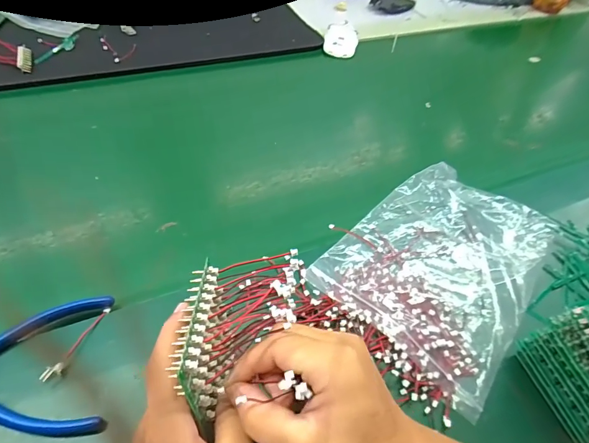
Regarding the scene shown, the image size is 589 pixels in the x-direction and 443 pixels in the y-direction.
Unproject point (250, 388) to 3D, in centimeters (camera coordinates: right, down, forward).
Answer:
(-2.6, 9.6, 22.4)

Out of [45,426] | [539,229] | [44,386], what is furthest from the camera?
[539,229]

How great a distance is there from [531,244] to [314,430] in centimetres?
32.8

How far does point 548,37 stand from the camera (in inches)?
36.71

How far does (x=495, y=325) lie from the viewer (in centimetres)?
34.8

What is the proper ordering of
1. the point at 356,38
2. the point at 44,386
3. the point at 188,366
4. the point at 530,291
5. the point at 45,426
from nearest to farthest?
1. the point at 188,366
2. the point at 45,426
3. the point at 44,386
4. the point at 530,291
5. the point at 356,38

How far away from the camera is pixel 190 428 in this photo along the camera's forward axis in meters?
0.207

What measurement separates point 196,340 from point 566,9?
3.800 ft

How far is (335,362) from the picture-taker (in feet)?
0.674

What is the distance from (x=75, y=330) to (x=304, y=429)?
0.221 meters

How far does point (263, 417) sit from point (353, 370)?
0.181 ft

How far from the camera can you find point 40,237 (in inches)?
14.65

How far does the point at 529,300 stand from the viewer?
1.194 ft

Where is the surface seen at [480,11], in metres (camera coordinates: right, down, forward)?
(0.423, -0.476, 0.880)

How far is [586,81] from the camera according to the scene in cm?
131.5

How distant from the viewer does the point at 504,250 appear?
40.0 cm

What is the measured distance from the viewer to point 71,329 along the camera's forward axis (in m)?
0.320

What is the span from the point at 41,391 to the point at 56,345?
36 mm

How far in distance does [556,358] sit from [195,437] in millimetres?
267

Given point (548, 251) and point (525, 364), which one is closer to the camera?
point (525, 364)

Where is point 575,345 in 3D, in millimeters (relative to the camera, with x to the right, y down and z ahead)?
(206, 91, 284)

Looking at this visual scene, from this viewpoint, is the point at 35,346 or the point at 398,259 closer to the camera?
the point at 35,346

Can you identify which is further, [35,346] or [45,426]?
[35,346]
